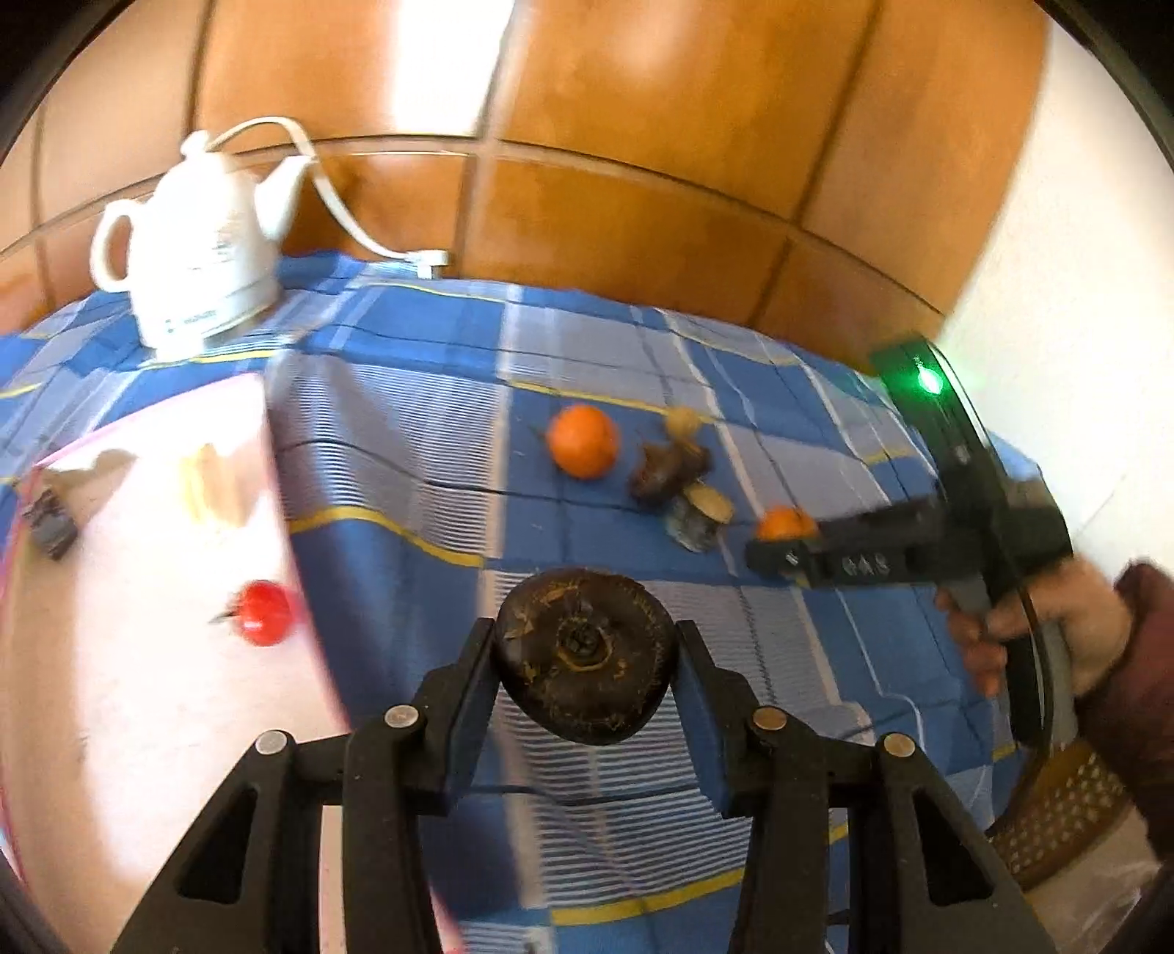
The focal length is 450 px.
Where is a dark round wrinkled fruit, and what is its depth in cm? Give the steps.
Position in the image: (585, 647)
Edge pixels: (494, 640), (672, 671)
Apparent span = √((672 − 494)² + (671 − 640)²) = 181 px
True span ≈ 4.2 cm
Distance = focal length × true span ÷ apparent span = 450 × 4.2 ÷ 181 = 10.4 cm
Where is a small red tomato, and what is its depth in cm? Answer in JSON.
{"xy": [263, 614], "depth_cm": 13.2}
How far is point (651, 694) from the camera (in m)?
0.097
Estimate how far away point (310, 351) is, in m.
0.272
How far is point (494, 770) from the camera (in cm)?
12.8
